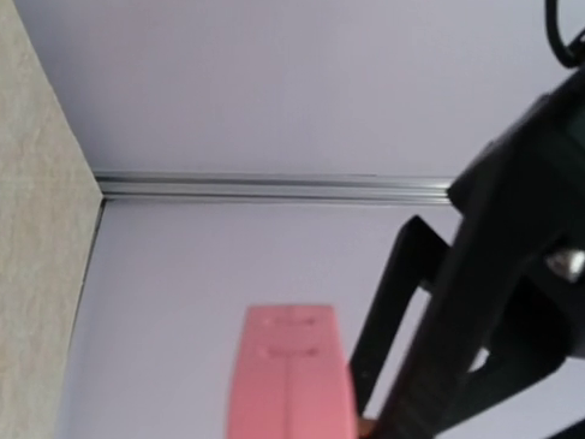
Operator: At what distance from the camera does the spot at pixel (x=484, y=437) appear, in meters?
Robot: about 0.696m
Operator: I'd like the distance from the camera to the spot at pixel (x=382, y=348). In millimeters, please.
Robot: about 182mm
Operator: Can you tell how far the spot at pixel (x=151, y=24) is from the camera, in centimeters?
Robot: about 63.0cm
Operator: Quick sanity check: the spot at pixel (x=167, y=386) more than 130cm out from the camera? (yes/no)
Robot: no
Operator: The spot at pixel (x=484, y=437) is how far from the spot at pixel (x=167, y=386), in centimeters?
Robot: about 38.8cm
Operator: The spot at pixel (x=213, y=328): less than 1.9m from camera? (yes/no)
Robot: yes
